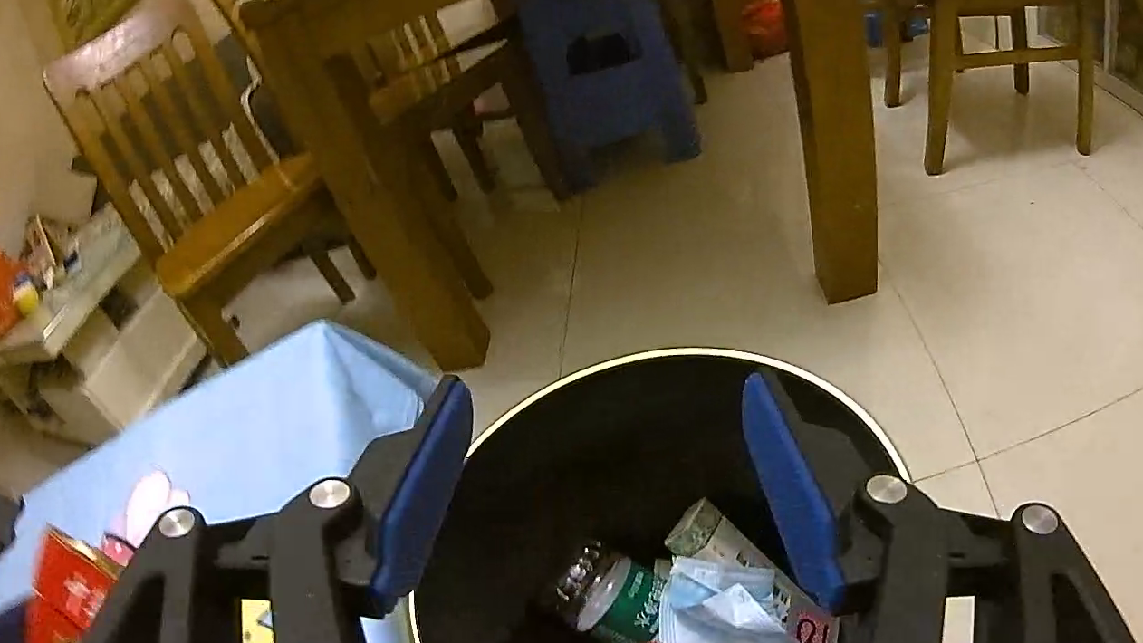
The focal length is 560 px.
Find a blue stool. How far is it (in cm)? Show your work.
Pixel: (607, 63)
Edge pixels: (543, 89), (672, 50)
Span in the image = sqrt((672 - 543)^2 + (89 - 50)^2) = 135 px
Actual span ≈ 32.1 cm
Distance from the camera = focal length * actual span / span in the image = 560 * 32.1 / 135 = 133.2 cm
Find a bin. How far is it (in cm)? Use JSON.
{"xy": [507, 562], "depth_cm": 28.9}
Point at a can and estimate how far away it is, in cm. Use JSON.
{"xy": [616, 594], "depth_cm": 29.3}
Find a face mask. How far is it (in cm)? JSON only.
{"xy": [720, 626], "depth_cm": 26.8}
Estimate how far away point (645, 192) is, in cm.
133.8
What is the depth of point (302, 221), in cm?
81.9
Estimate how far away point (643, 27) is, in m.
1.237
